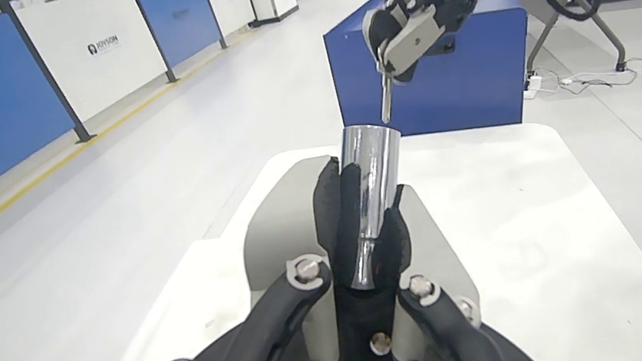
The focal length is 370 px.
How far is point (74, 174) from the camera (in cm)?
255.4
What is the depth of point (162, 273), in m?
1.517
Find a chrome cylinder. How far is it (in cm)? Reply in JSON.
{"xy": [371, 148], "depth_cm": 12.2}
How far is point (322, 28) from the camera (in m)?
4.970
